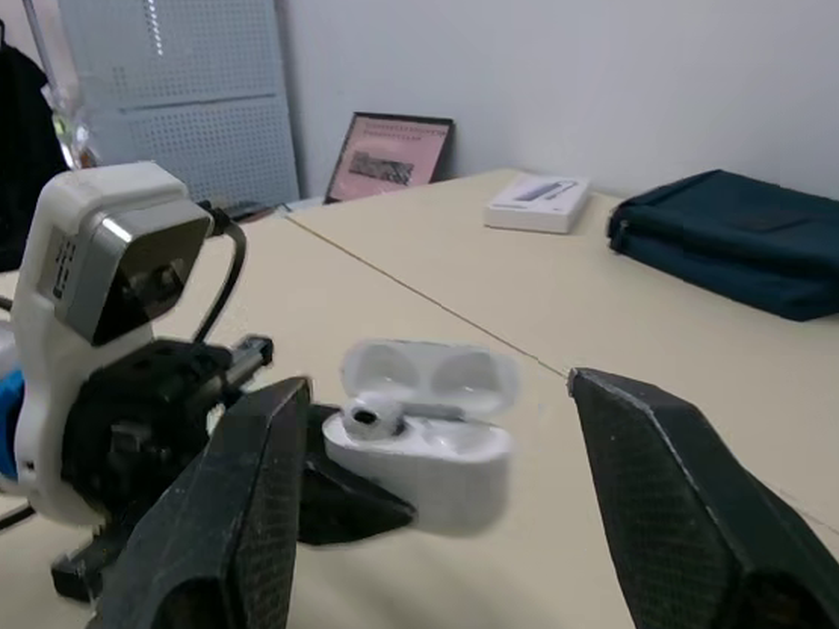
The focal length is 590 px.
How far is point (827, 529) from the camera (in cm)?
29.0
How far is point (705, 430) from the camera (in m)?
0.072
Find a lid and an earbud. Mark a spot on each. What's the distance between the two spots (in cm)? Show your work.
Lid: at (475, 380), depth: about 13.5 cm
Earbud: at (374, 415), depth: about 14.4 cm
Difference in the image plane: about 2.5 cm
Depth difference = 14.4 - 13.5 = 0.9 cm
Straight-line distance = sqrt(difference in the image plane^2 + depth difference^2) = sqrt(2.5^2 + 0.9^2) = 2.7 cm
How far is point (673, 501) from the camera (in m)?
0.068
